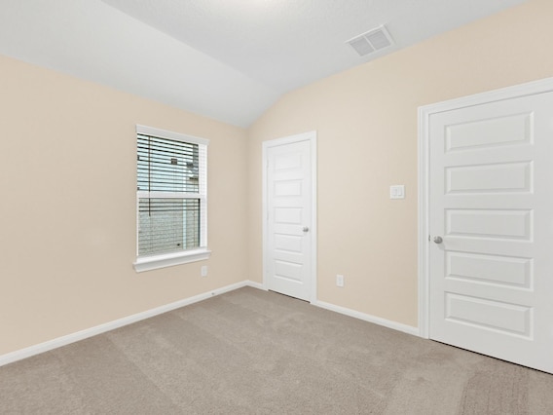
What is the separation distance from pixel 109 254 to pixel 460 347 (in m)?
3.34

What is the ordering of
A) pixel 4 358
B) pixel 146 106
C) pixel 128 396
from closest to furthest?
pixel 128 396 → pixel 4 358 → pixel 146 106

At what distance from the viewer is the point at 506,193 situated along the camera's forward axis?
2108 mm

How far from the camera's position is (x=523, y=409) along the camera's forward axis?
64.1 inches

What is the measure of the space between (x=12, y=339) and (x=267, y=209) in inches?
111

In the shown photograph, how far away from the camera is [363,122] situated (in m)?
2.87

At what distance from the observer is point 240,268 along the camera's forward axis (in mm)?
4008

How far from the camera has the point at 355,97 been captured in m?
2.92

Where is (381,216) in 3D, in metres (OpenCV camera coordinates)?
(1.07, 0.10, 2.77)

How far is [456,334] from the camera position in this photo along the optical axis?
7.67 feet

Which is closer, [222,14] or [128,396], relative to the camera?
[128,396]

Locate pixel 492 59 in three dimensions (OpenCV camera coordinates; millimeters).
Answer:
(1721, -1179, 2172)

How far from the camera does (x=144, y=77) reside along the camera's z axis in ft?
8.72

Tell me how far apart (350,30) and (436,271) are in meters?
2.25

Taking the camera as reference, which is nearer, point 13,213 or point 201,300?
point 13,213

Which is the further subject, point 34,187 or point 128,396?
point 34,187

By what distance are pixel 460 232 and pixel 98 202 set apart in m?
3.33

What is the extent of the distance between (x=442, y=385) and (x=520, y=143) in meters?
1.85

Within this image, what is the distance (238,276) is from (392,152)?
105 inches

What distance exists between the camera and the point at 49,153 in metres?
2.29

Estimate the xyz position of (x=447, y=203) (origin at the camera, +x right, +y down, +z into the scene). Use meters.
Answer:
(1.50, -0.04, 2.38)

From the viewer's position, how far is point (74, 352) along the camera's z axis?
224 centimetres

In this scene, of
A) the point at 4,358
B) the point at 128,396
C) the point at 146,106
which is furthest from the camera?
the point at 146,106
